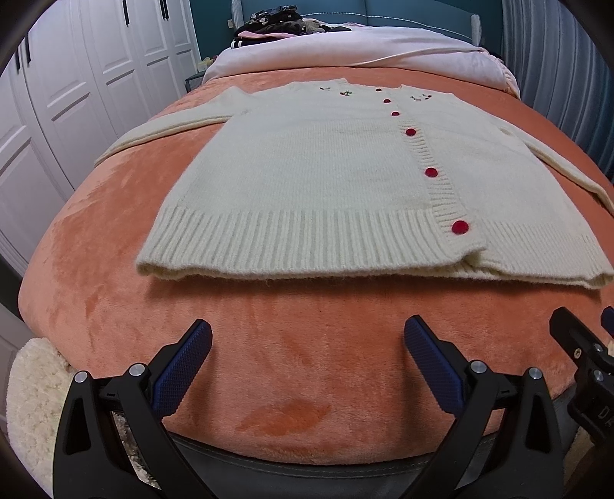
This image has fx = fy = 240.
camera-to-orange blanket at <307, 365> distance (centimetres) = 10.9
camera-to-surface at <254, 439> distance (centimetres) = 8.5
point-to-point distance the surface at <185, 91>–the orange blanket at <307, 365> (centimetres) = 200.0
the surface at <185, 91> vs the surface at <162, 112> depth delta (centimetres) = 84.8
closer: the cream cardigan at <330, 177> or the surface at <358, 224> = surface at <358, 224>
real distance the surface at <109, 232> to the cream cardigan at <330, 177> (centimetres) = 23.3
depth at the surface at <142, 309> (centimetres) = 13.1
